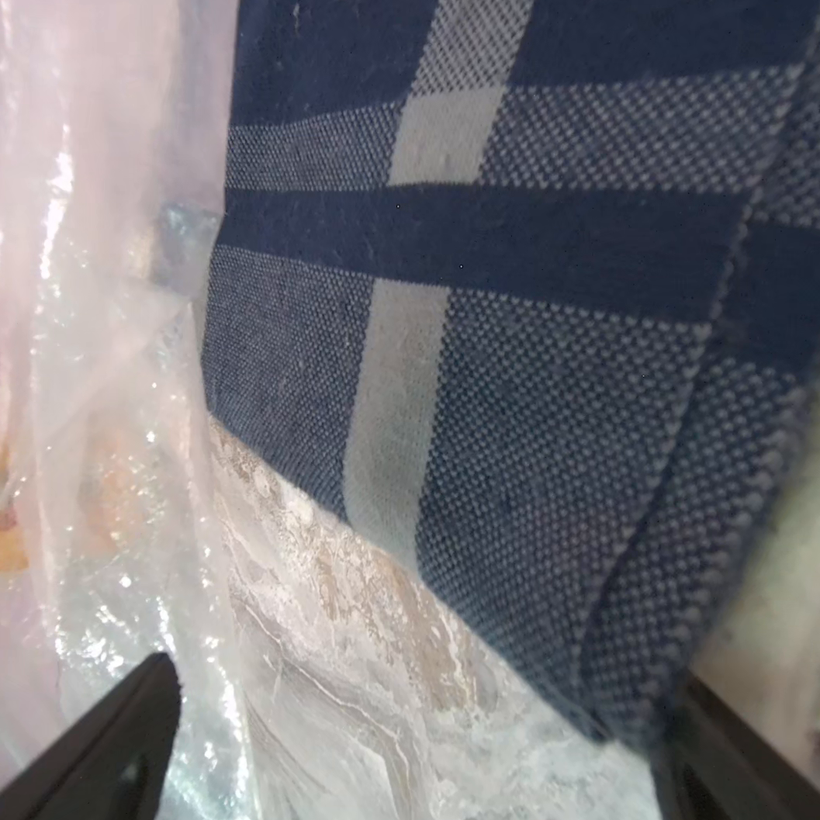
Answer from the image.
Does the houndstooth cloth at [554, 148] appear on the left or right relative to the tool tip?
right
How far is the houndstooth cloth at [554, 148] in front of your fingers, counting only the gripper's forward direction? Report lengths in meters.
0.055
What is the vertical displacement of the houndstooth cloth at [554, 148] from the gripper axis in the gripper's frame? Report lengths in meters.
up 0.081
